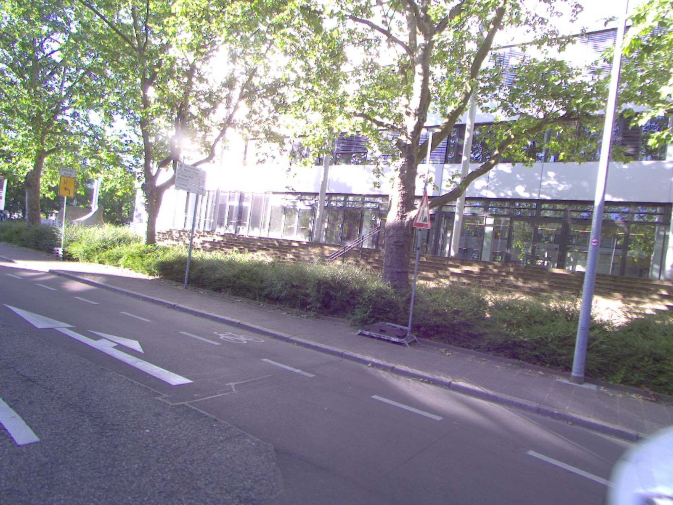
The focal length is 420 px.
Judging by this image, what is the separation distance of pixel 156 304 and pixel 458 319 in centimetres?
718

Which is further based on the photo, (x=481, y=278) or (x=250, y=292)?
(x=481, y=278)

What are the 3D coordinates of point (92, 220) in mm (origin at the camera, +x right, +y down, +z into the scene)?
(-11285, -1425, 19996)

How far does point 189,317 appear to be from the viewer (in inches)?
358

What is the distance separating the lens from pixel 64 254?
1689cm

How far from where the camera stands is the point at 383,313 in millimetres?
9206

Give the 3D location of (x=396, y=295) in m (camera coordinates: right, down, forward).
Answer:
(1.34, 0.93, 9.26)

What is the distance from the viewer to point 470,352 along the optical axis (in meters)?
7.85

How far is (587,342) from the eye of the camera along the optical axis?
6581mm

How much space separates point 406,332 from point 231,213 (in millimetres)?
32352

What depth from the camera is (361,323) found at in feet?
30.5

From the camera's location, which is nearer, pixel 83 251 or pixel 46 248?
pixel 83 251

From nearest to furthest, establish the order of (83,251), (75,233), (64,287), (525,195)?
1. (64,287)
2. (83,251)
3. (75,233)
4. (525,195)

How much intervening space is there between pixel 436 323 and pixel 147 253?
36.3 ft

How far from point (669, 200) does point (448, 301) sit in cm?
1378

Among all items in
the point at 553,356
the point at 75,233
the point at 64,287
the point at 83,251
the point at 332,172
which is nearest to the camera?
the point at 553,356

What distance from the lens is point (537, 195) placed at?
19241 millimetres

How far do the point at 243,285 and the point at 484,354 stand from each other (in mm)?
6801

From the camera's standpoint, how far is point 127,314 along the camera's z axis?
332 inches

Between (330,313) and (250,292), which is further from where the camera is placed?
(250,292)

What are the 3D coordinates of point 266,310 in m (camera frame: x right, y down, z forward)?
(-1.76, 1.42, 10.56)

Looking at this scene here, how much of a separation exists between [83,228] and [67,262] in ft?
11.1

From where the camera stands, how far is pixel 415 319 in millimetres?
8710
